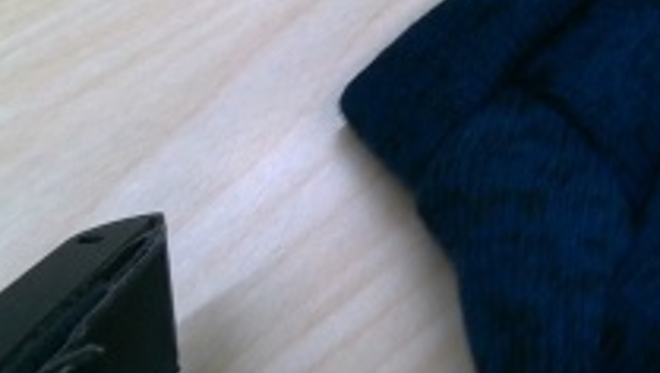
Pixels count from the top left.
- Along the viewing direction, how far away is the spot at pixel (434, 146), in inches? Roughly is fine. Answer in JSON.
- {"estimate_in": 4}
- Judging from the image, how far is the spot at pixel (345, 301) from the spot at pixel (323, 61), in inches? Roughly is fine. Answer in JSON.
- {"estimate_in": 2}
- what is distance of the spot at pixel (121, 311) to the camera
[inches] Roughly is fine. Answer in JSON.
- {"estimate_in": 3}
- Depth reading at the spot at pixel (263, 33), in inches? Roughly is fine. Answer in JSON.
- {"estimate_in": 5}
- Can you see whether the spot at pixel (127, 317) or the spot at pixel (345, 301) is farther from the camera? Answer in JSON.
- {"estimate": "spot at pixel (345, 301)"}
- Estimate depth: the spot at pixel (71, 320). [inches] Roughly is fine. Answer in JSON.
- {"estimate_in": 3}
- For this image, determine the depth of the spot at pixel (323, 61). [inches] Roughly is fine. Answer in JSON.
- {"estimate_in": 5}
